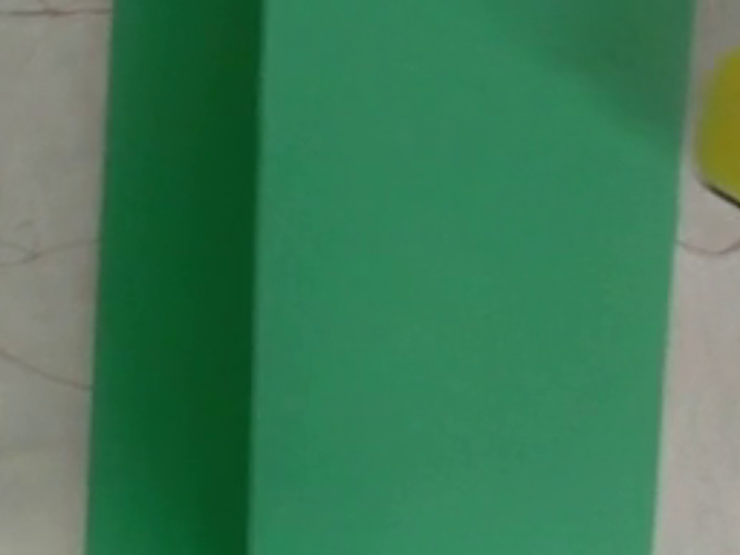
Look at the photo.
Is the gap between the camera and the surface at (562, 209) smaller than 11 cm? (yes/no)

no

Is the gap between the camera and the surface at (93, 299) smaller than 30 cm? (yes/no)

yes

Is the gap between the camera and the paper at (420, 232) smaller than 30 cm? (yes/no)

yes

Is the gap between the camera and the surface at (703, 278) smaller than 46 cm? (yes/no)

yes

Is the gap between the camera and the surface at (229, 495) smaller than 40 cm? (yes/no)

yes

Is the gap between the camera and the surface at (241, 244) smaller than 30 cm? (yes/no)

yes

